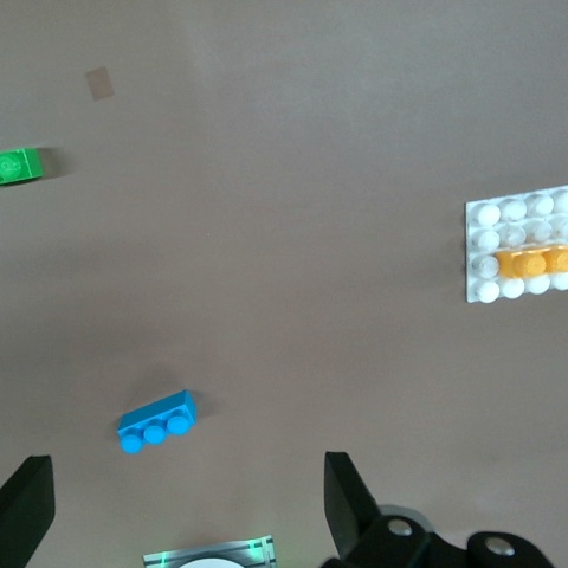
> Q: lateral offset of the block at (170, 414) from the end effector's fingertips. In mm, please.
51 millimetres left
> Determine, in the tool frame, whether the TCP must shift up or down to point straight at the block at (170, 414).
down
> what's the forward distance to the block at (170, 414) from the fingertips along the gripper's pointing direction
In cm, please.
38.9 centimetres
